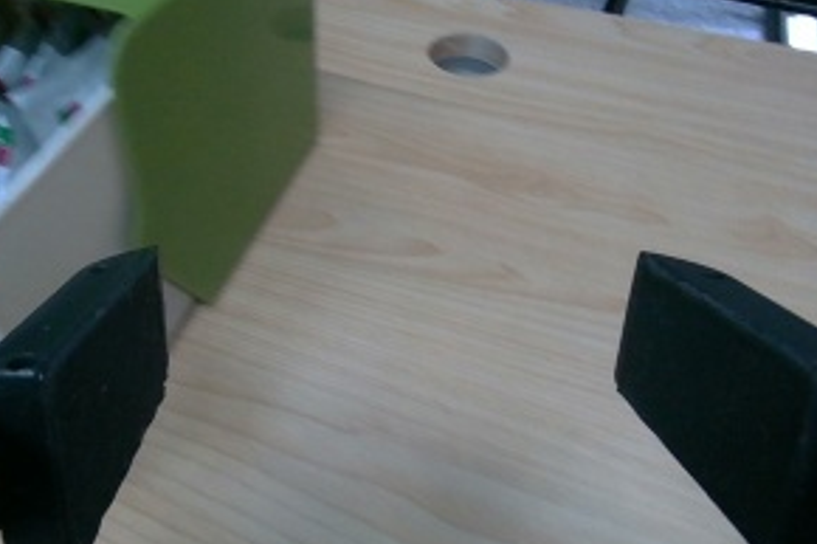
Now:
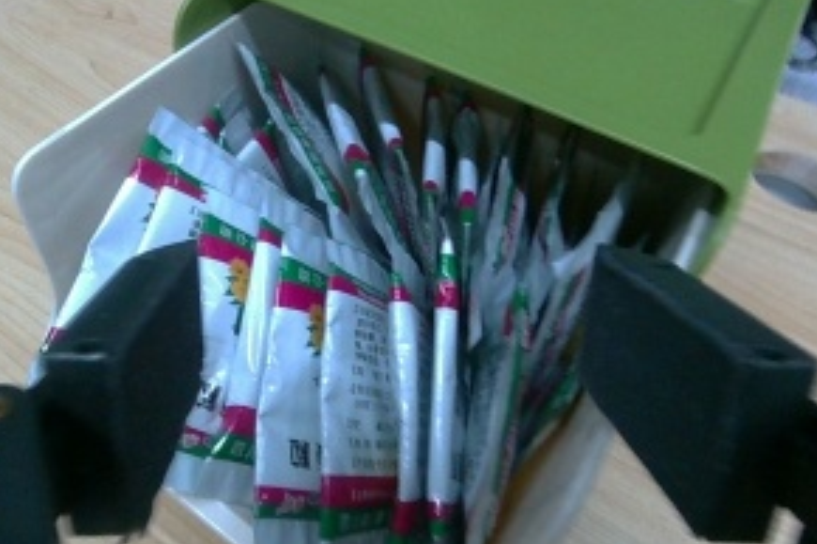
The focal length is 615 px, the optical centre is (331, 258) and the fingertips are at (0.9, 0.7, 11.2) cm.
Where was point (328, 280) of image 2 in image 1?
out of view
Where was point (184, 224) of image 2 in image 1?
out of view
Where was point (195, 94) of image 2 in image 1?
out of view
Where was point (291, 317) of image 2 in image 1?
out of view
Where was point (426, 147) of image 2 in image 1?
[0, 53]
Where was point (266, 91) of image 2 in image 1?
out of view
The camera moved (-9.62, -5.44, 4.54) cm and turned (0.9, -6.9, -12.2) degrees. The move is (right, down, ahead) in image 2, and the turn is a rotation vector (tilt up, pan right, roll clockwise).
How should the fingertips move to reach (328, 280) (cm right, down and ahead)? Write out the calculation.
Match in image 1: out of view, so can't triangulate
Depth by eye: about 15.3 cm
Right of the camera = (x - centre x) * depth / focal length = (328 - 331) * 15.3 / 615 = -0.1 cm
Down from the camera = (y - centre y) * depth / focal length = (280 - 258) * 15.3 / 615 = 0.5 cm
Offset = (right, down, depth) - fingertips = (-0.1, 0.5, 15.3) - (0.9, 0.7, 11.2) = (-1.0, -0.2, 4.1) cm
Between the fingers? no
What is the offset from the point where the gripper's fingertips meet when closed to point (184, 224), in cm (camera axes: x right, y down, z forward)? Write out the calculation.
Match in image 1: out of view, so can't triangulate
Depth by eye: about 16.5 cm
Right of the camera = (x - centre x) * depth / focal length = (184 - 331) * 16.5 / 615 = -3.9 cm
Down from the camera = (y - centre y) * depth / focal length = (224 - 258) * 16.5 / 615 = -0.9 cm
Offset = (right, down, depth) - fingertips = (-3.9, -0.9, 16.5) - (0.9, 0.7, 11.2) = (-4.8, -1.6, 5.3) cm
Between the fingers? no
